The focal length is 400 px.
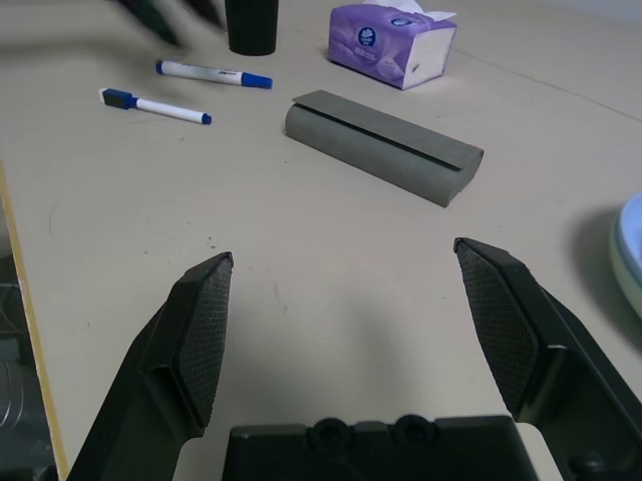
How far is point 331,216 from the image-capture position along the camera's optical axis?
0.887 feet

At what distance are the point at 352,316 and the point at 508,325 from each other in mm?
120

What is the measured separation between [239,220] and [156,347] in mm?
180

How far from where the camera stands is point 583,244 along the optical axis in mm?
268

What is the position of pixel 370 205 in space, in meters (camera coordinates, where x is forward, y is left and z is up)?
(0.283, -0.040, 0.024)

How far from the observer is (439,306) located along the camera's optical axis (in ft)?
0.713

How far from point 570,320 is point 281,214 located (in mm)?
204

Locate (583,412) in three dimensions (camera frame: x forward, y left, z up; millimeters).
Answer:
(73, -50, -32)

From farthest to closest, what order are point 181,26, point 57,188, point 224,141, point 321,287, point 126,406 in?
point 181,26 > point 224,141 > point 57,188 > point 321,287 > point 126,406

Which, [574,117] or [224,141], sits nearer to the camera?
[224,141]

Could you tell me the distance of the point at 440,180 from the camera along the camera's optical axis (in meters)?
0.276

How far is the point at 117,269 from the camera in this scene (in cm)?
22.0

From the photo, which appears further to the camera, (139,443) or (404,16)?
(404,16)

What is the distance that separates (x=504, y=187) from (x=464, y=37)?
47.1 cm

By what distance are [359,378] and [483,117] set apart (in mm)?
345

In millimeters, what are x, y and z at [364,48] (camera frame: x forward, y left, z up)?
(465, -58, 226)

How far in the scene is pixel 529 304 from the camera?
0.288ft

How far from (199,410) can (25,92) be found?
1.390 feet

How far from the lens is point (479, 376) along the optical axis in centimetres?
18.6

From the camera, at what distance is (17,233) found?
236 mm

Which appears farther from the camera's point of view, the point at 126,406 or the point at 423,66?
the point at 423,66

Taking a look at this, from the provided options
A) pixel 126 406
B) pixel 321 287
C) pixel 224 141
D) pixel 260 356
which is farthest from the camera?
pixel 224 141

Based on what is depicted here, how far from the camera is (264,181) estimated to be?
29.7cm
